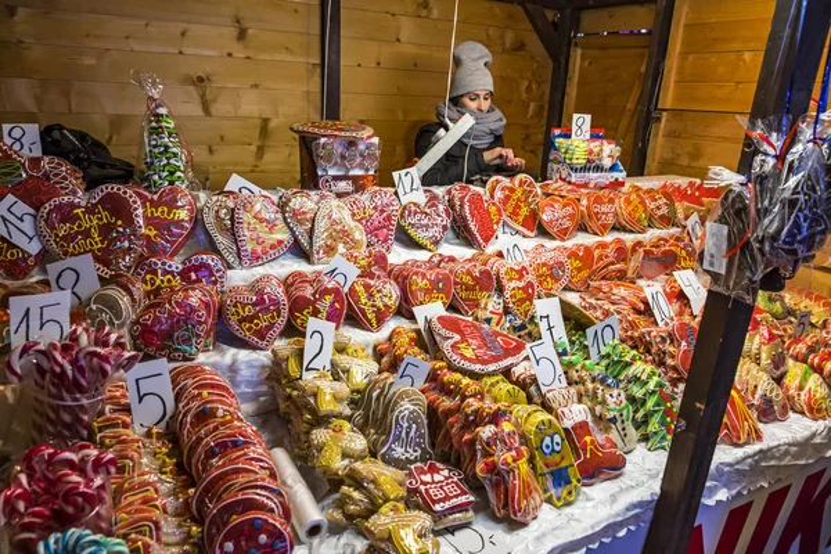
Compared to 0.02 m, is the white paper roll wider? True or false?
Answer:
True
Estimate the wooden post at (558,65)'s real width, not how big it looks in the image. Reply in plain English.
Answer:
It's about 0.08 m across.
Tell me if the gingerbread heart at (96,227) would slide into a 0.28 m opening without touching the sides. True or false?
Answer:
True
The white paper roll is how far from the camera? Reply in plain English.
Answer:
It's roughly 1.25 m from the lens.
